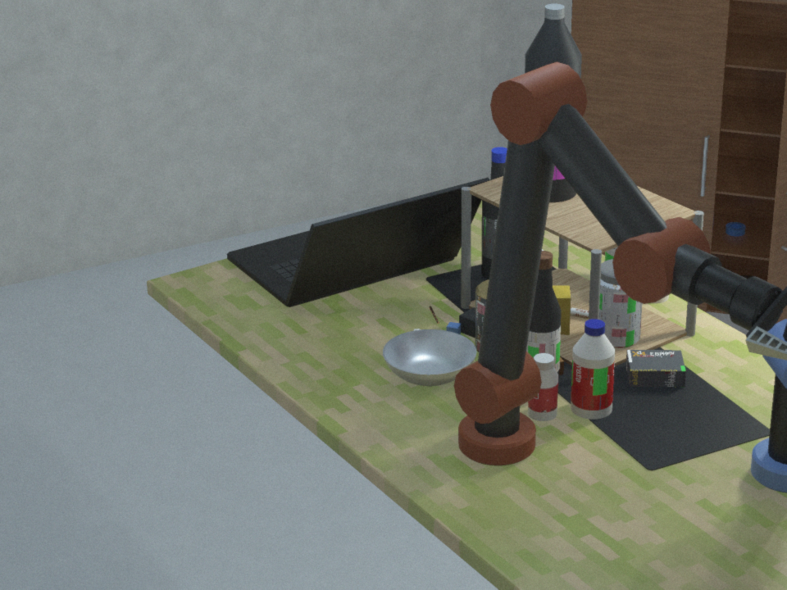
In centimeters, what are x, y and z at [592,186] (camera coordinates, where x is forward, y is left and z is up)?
(226.4, -25.3, 13.8)

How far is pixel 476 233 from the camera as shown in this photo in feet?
10.706

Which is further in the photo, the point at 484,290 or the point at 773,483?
the point at 484,290

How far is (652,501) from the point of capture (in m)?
2.474

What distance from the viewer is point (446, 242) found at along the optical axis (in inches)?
121.97

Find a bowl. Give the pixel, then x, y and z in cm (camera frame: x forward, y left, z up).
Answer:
(429, 356), at (283.4, -5.7, -9.7)

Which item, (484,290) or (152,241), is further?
(152,241)

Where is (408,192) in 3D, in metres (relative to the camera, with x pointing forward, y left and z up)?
(5.693, -0.048, 0.326)

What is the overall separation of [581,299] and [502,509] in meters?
0.637

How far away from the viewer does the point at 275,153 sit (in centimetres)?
541.4

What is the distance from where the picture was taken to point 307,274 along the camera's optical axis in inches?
116.21

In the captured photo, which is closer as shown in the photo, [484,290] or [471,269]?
[484,290]

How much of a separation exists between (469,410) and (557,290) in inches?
16.07

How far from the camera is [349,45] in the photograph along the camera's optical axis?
17.641 feet

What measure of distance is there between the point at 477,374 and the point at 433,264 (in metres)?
0.651

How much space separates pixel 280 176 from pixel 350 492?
60.18 inches

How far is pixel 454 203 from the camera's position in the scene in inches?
118.20

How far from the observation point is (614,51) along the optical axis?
4715 mm
